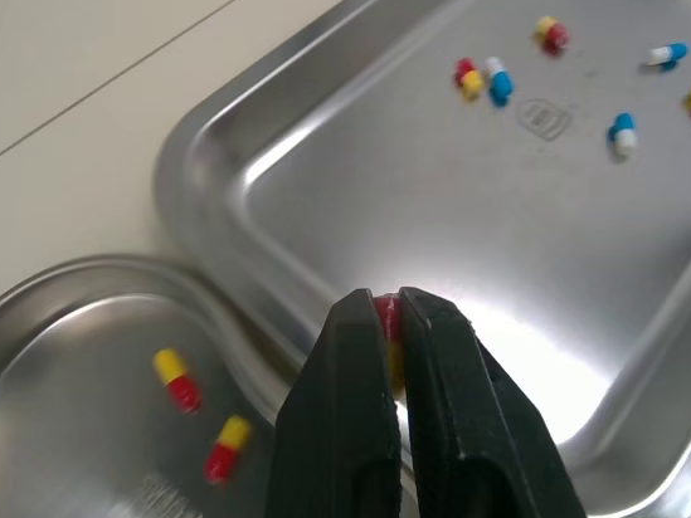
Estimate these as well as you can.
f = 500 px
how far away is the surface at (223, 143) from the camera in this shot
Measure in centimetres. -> 19.7cm
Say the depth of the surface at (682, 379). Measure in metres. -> 0.154m
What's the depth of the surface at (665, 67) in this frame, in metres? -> 0.233m
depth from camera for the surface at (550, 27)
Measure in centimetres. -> 23.8cm
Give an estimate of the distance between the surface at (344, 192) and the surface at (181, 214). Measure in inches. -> 2.6in
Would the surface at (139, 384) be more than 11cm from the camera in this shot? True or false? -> True
